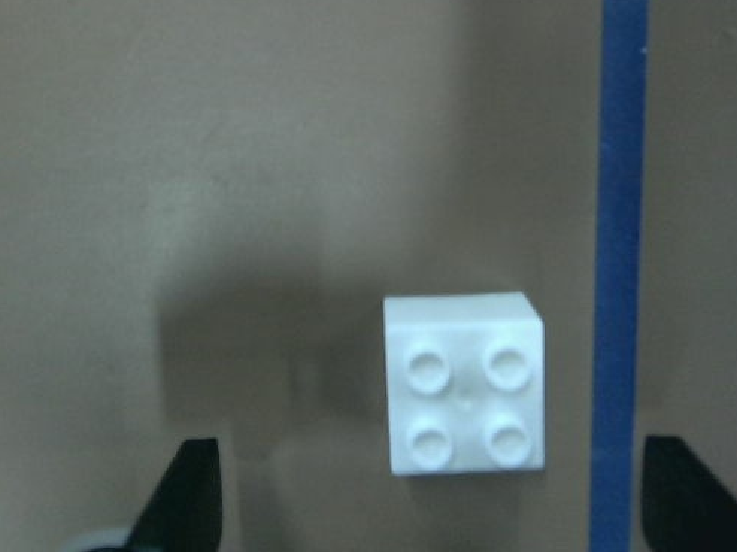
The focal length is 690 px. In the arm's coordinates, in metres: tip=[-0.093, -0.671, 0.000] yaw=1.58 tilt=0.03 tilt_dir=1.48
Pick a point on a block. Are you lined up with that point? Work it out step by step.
Block: pixel (466, 385)
Spot straight below the gripper: (435, 444)
Offset right in the picture ~ 0.005 m
Offset up in the picture ~ 0.018 m
Picture right, in the arm's axes = (cos(yaw), sin(yaw)) = (cos(1.58), sin(1.58)) = (-0.009, 1.000)
Picture up, in the arm's axes = (-sin(yaw), cos(yaw)) = (-1.000, -0.009)
Move = offset right * picture right + offset up * picture up = 0.005 * (-0.009, 1.000) + 0.018 * (-1.000, -0.009) = (-0.018, 0.005) m
Target = tip + move = (-0.093, -0.671) + (-0.018, 0.005) = (-0.111, -0.666) m
Distance to move = sqrt((-0.018)**2 + 0.005**2) = 0.019 m
Lined up (within 0.02 m)? 0.019 < 0.02, so yes
